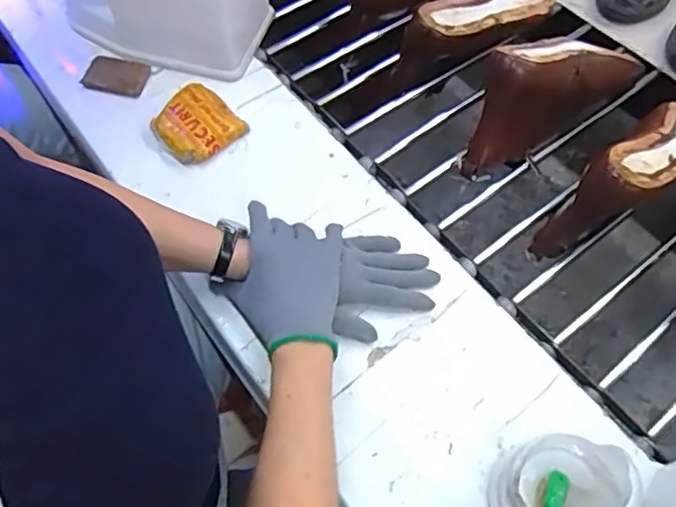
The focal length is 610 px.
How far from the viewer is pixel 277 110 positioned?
2.356 feet

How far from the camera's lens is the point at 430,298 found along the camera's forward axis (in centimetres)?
59.0

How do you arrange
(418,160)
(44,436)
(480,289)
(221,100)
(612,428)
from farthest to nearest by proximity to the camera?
(418,160), (221,100), (480,289), (612,428), (44,436)

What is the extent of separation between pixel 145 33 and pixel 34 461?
0.595 m

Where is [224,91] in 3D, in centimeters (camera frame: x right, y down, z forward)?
(-13.8, -19.7, 74.1)

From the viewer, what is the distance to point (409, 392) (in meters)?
0.550

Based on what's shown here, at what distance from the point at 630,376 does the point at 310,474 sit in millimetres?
521

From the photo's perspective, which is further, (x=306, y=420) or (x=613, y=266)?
(x=613, y=266)

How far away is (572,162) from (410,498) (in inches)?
25.36

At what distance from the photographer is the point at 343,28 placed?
2.907 ft

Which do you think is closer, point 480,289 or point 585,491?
point 585,491

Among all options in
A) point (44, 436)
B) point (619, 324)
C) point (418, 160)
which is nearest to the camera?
point (44, 436)

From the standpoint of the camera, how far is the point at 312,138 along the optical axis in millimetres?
700

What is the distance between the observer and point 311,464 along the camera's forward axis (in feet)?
1.396

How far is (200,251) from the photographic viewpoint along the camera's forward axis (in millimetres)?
544

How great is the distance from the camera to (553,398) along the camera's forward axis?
21.76 inches

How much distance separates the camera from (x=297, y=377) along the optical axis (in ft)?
1.532

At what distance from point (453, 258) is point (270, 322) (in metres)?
0.217

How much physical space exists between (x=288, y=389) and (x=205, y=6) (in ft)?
1.394

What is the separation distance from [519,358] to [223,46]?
45.7cm

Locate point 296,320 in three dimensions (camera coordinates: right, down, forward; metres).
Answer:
(-0.035, 0.056, 0.510)

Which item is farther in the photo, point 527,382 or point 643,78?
point 643,78

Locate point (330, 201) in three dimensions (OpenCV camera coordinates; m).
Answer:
(-0.009, -0.057, 0.677)
